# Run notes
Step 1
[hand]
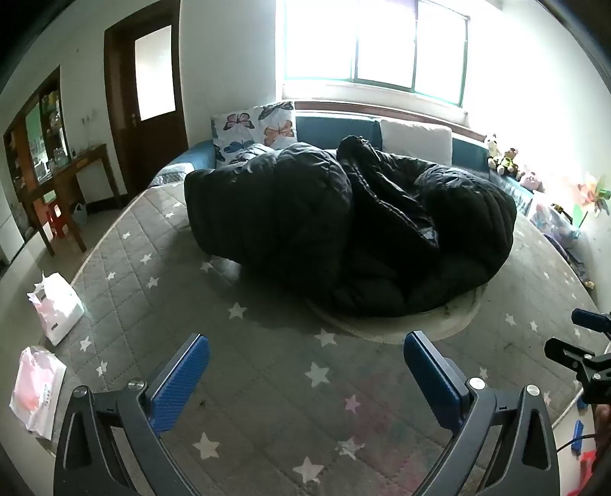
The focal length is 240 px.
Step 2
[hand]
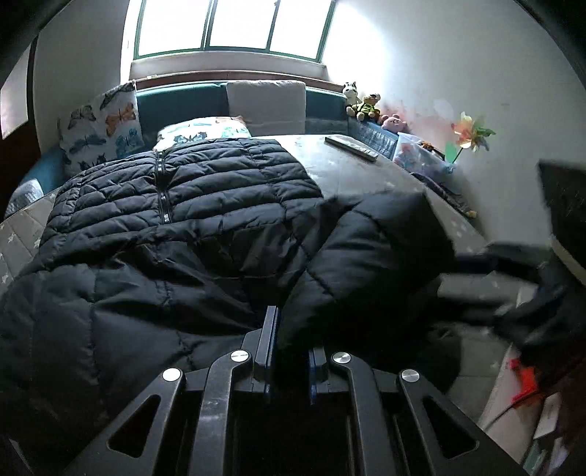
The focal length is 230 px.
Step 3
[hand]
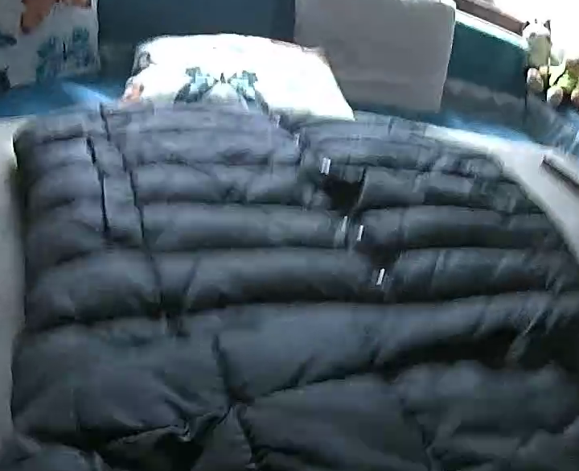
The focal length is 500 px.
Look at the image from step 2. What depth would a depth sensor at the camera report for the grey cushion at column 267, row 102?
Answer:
135.2 centimetres
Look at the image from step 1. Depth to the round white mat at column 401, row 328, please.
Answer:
27.1 centimetres
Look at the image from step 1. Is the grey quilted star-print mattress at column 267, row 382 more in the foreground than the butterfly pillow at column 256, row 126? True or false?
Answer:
True
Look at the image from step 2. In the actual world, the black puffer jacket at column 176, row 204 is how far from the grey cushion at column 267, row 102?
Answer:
155.1 centimetres
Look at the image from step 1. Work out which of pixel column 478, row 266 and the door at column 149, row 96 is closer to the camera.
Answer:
Pixel column 478, row 266
